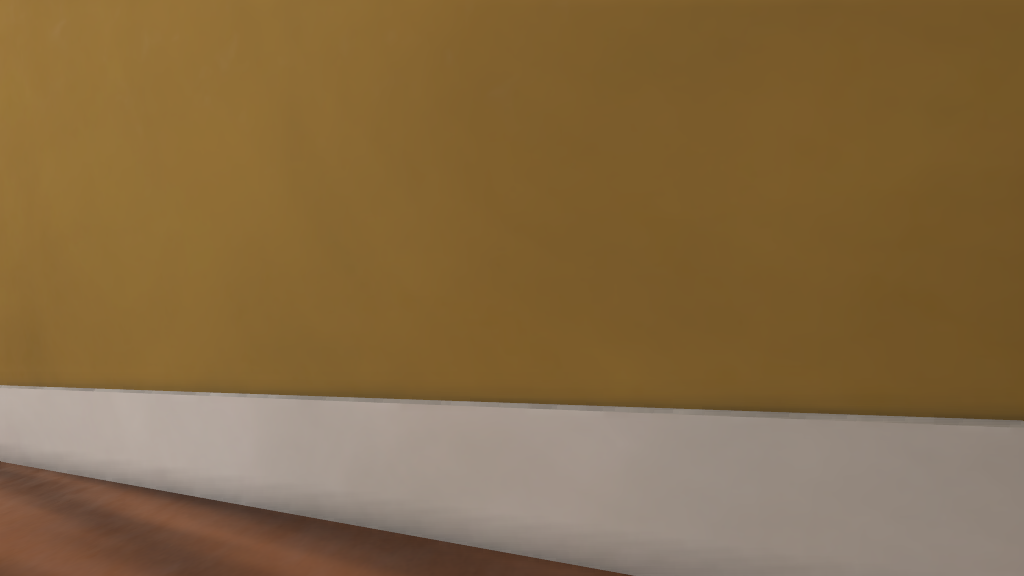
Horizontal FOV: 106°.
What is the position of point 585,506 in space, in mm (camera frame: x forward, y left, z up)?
(336, -63, -188)

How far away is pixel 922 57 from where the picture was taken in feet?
0.807

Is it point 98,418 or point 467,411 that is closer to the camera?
point 467,411

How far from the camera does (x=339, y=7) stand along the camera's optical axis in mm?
393

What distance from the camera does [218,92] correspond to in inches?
18.20

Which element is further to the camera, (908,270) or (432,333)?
(432,333)

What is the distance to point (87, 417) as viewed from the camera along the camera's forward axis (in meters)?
0.604

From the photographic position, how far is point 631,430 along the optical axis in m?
0.317

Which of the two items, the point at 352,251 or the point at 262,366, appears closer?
the point at 352,251

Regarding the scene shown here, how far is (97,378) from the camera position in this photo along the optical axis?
0.607 metres

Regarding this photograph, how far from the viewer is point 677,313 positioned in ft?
1.013

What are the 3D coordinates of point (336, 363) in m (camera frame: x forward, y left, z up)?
(0.435, 0.195, -0.084)

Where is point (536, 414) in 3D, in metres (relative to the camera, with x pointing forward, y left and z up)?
(0.345, -0.022, -0.112)

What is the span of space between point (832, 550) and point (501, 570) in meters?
0.254

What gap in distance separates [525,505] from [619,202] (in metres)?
0.280

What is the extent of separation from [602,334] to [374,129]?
0.298 meters

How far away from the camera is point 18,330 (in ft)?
2.232

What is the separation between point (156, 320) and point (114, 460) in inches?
9.57

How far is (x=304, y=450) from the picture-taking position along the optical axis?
1.469 feet

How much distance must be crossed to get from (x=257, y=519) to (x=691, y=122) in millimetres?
611

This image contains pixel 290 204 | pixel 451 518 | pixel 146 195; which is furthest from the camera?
pixel 146 195

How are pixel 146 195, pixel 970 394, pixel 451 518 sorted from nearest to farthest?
pixel 970 394 → pixel 451 518 → pixel 146 195

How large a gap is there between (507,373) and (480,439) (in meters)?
0.067
